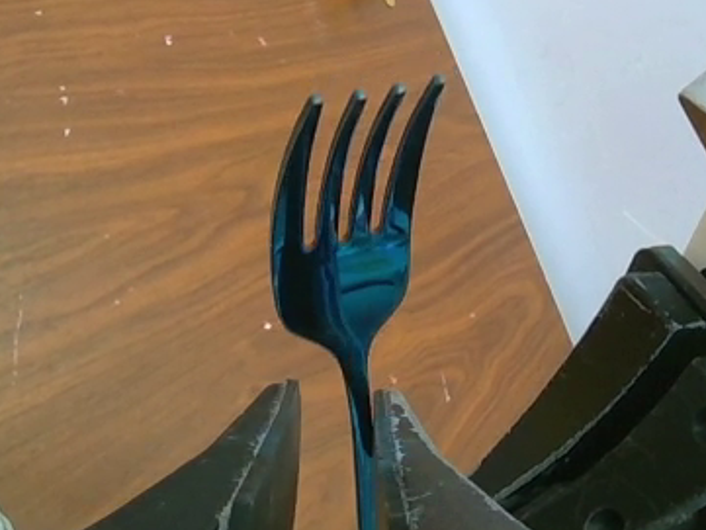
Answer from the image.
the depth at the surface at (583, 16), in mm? 737 mm
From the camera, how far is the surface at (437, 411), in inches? 23.2 in
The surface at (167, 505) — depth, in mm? 87 mm
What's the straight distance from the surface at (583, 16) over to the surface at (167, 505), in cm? 74.6 cm
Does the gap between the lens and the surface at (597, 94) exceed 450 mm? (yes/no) Yes
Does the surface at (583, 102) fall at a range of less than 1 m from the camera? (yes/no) Yes
